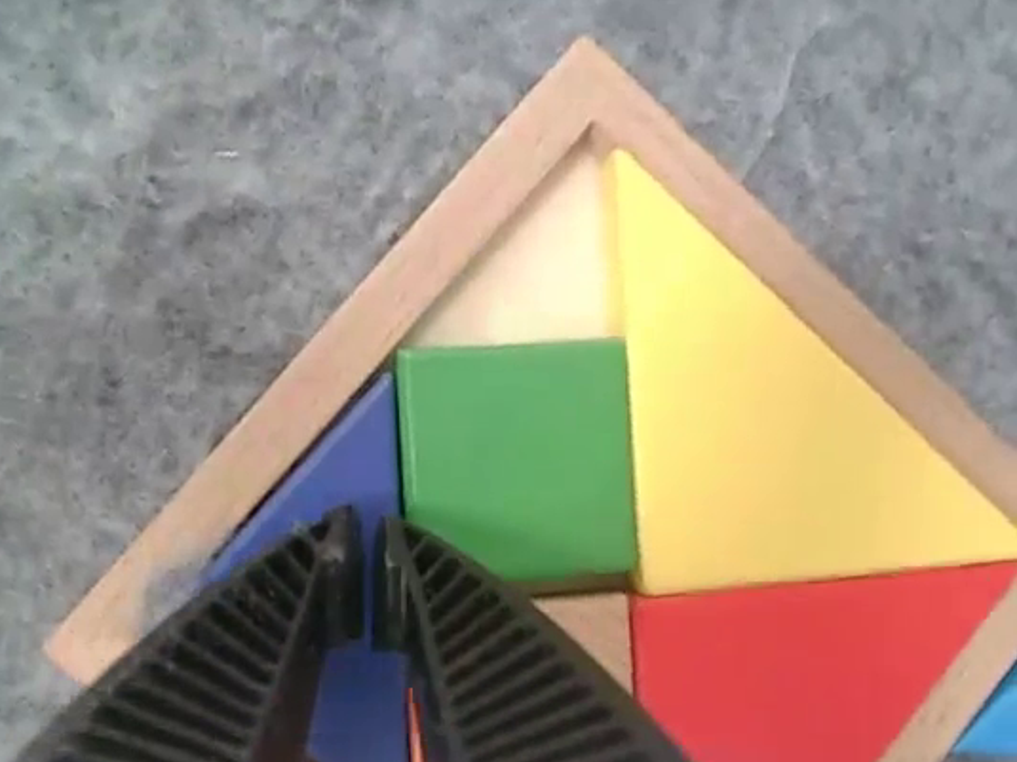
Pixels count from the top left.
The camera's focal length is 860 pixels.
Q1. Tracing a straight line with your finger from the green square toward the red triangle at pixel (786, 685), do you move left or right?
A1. right

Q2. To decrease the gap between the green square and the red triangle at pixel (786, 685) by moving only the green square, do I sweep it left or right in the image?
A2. right

